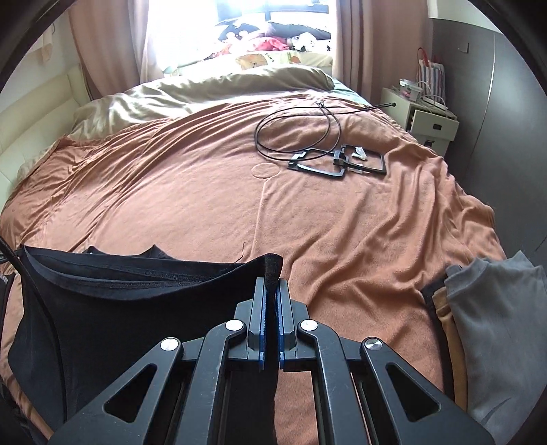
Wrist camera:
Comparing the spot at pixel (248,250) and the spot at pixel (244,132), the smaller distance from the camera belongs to the spot at pixel (248,250).
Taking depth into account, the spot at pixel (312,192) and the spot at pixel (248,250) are 16.6 cm apart.
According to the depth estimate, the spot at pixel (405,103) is 83.2 cm from the camera.
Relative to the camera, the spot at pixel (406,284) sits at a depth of 25.0 cm.
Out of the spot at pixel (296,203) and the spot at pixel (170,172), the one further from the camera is the spot at pixel (170,172).
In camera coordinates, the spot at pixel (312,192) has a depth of 39.4 cm.
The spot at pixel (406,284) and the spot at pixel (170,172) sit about 52.9 cm from each other.
